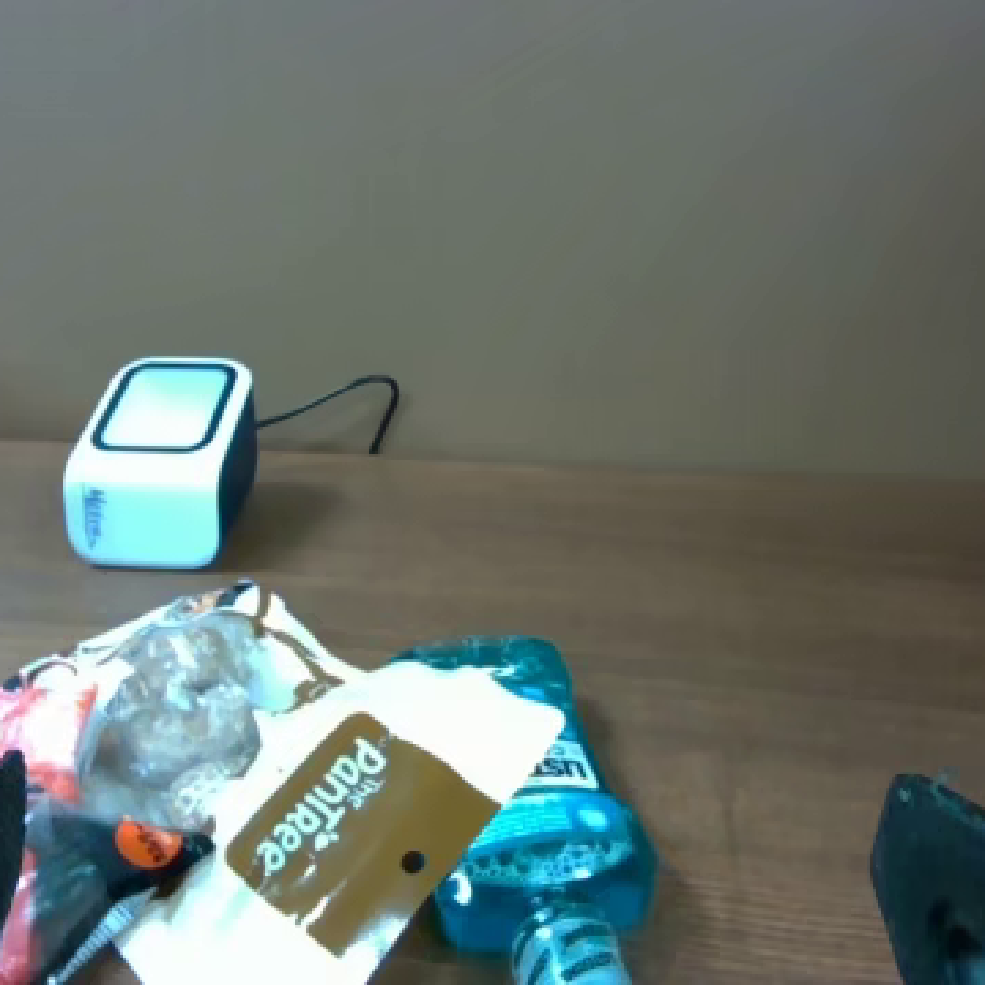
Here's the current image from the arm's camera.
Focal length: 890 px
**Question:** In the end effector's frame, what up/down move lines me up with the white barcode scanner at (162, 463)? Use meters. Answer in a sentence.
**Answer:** In the gripper's own frame, the vertical correction needed to align with the white barcode scanner at (162, 463) is 0.117 meters down.

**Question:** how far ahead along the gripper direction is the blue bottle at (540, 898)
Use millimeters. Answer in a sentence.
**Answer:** Measured along the approach axis, the fingertips are short of the blue bottle at (540, 898) by 121 millimeters.

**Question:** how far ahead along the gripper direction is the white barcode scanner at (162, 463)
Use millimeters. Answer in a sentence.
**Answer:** Measured along the approach axis, the fingertips are short of the white barcode scanner at (162, 463) by 373 millimeters.

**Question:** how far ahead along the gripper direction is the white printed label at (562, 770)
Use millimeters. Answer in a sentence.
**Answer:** Measured along the approach axis, the fingertips are short of the white printed label at (562, 770) by 166 millimeters.

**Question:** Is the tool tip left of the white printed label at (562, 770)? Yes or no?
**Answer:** Yes.

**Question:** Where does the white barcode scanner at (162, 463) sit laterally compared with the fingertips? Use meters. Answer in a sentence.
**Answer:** Compared with the fingertips, the white barcode scanner at (162, 463) sits off to the side by 0.159 meters left.

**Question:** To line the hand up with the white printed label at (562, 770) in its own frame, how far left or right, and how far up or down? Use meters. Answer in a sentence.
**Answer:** To line the gripper up with the white printed label at (562, 770) in its own frame, it should move 0.038 meters right and 0.144 meters down.

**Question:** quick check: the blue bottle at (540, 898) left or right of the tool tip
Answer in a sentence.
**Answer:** The blue bottle at (540, 898) lies to the gripper's right.

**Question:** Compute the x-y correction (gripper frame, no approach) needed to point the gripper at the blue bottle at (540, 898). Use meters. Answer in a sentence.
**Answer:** The sideways and vertical offset from the gripper's axis to the blue bottle at (540, 898) is 0.027 meters right and 0.153 meters down.

